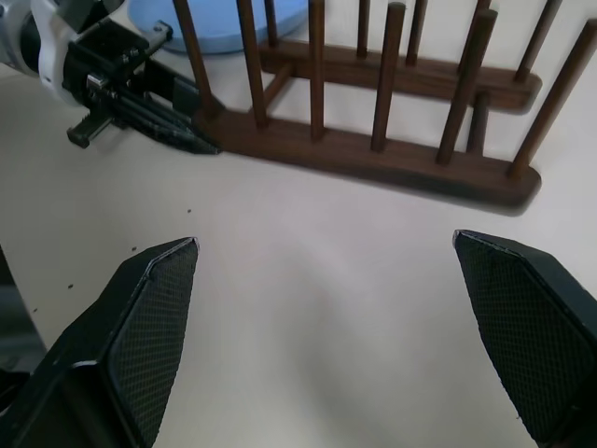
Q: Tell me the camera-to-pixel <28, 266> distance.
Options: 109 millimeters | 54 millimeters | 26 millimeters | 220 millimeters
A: 220 millimeters
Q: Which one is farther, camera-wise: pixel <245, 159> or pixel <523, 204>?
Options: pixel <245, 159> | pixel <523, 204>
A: pixel <245, 159>
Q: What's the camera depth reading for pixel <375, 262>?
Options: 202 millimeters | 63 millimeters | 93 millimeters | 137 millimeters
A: 202 millimeters
